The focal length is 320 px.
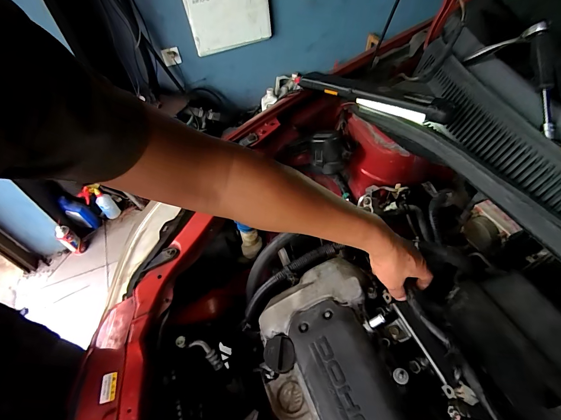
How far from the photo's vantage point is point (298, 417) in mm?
538

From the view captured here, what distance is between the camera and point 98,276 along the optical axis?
153.2 cm

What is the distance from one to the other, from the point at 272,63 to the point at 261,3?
0.341 meters

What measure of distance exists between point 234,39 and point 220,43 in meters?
0.076

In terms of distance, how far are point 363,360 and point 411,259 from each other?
0.536 ft

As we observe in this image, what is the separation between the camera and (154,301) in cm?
56.4

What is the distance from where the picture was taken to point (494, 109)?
0.478 metres

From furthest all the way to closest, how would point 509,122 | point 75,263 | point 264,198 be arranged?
point 75,263 > point 509,122 > point 264,198

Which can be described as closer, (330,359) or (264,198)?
(264,198)

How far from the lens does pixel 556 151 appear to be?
0.412 m

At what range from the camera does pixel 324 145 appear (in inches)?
26.94

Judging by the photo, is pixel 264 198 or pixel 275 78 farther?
pixel 275 78

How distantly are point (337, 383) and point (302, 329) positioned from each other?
9.8 centimetres

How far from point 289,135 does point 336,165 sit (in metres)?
0.136

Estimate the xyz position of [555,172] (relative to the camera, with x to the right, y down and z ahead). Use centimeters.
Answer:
(35.2, -4.8, 40.6)

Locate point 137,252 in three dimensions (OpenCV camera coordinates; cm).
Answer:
(-29.6, 8.9, 65.6)

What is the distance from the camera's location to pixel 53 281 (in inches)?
60.63

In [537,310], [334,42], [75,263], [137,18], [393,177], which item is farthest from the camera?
[334,42]

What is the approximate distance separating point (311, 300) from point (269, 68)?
163.5 centimetres

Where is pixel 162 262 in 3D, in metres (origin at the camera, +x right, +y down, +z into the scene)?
(-0.224, 0.100, 0.602)

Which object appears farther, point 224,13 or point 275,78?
point 275,78

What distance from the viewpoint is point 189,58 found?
166.7 cm

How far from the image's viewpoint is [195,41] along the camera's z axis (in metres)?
1.611
